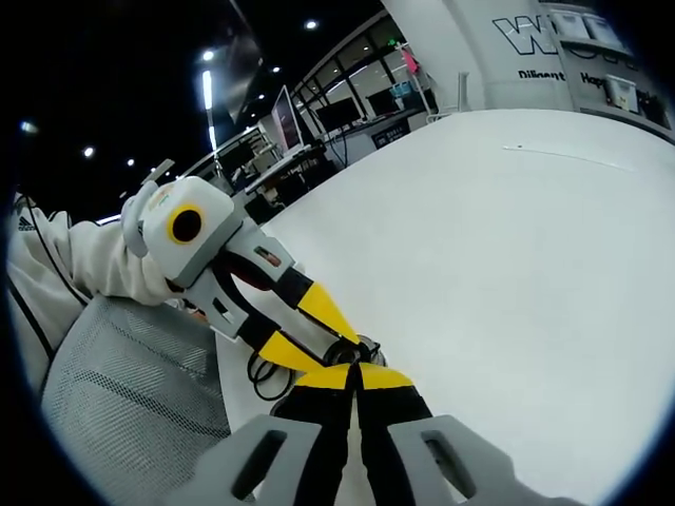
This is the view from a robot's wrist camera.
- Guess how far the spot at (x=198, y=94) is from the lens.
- Around 223.5 centimeters.
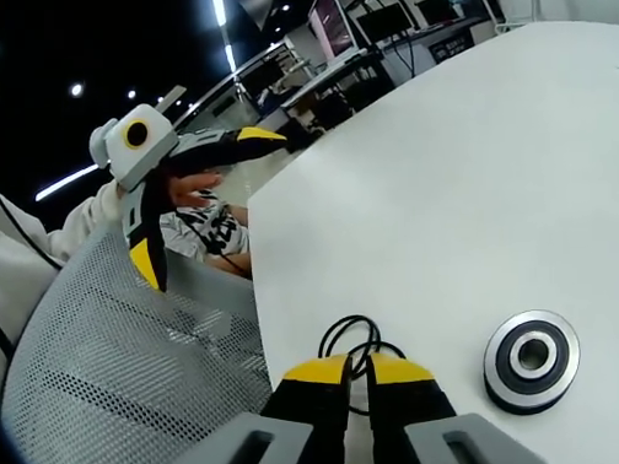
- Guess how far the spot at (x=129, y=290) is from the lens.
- Around 18.9 centimeters.
